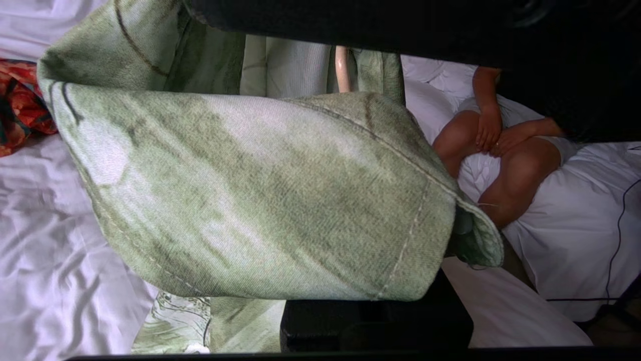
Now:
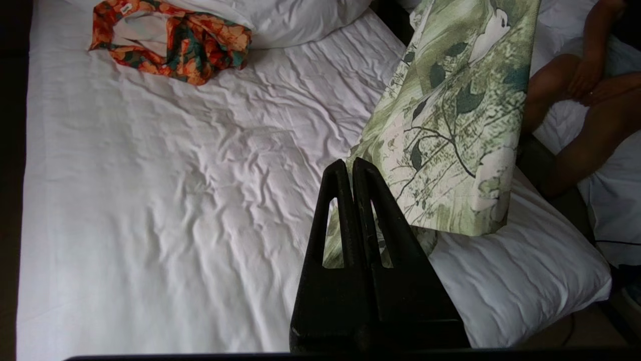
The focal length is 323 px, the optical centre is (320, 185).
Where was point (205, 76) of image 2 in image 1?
[13, 143]
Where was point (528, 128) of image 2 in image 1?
hidden
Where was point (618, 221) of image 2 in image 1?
[557, 274]
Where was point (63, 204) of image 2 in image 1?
out of view
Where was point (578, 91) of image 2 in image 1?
[485, 143]
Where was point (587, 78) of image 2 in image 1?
[490, 131]
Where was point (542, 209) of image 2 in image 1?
[499, 278]
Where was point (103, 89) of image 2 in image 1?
out of view
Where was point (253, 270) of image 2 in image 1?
out of view
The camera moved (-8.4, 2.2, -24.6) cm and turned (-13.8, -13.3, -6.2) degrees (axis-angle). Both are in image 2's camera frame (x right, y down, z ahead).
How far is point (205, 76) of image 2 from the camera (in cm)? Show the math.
In image 1: (13, 143)
Lens distortion: small
Without the rotation = (13, 143) rotated by (13.8, 13.3, 6.2) degrees = (126, 47)
Parallax in x = 126 − 205 = -79 px
Pixels from centre = 126 − 320 = -194 px
Depth = (focal length × move right − pixels from centre × move ahead) ÷ parallax = (323 × (-8.4) − (-194) × (-24.6)) ÷ (-79) = (-2713.2 − 4772.4) ÷ (-79) = -7485.6 ÷ (-79) = 94.8 cm
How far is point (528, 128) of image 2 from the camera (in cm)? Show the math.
In image 1: hidden, so can't triangulate
Depth ≈ 138.1 cm
